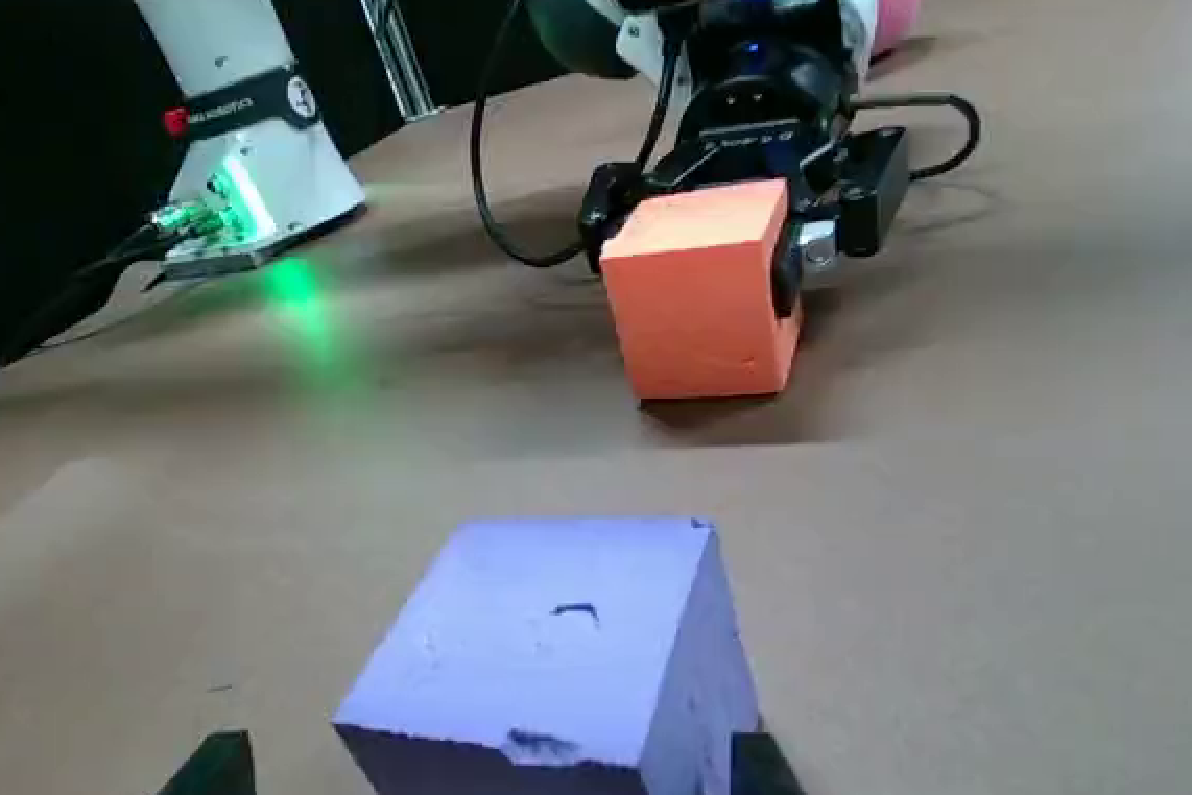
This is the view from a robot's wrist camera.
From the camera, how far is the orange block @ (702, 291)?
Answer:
Close to 293mm.
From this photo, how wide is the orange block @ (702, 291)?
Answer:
I'd put it at 69mm.
